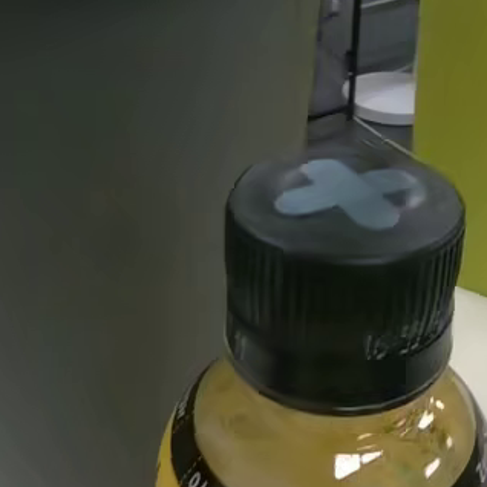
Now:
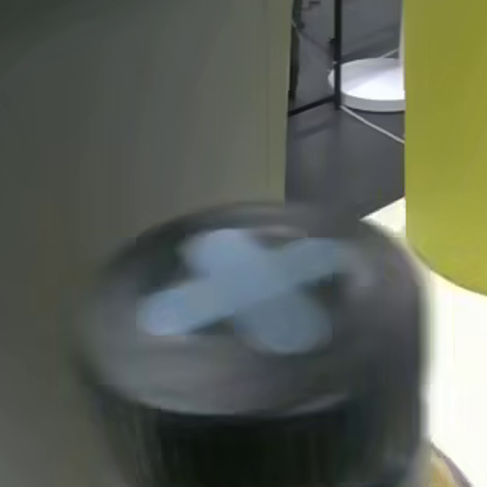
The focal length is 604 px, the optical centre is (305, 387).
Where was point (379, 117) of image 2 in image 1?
[388, 129]
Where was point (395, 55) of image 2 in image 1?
[408, 70]
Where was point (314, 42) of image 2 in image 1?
[331, 53]
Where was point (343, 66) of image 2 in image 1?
[358, 78]
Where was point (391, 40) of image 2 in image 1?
[404, 56]
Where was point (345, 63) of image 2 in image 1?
[360, 75]
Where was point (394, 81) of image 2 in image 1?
[404, 96]
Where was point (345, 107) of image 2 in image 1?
[357, 118]
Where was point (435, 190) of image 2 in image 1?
hidden
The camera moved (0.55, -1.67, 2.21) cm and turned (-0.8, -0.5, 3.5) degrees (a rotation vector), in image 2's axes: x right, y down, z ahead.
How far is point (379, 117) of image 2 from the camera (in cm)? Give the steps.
Same point in image 1: (388, 129)
Lens distortion: small
Without the rotation = (388, 129) rotated by (0.8, 0.5, -3.5) degrees = (378, 114)
Shift in y = 114 - 117 = -3 px, too small to triangulate
Estimated depth: about 227.3 cm
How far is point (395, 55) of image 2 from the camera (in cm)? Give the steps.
Same point in image 1: (408, 70)
Lens distortion: small
Without the rotation = (408, 70) rotated by (0.8, 0.5, -3.5) degrees = (394, 53)
Shift in y = 53 - 55 = -2 px, too small to triangulate
Estimated depth: about 255.8 cm
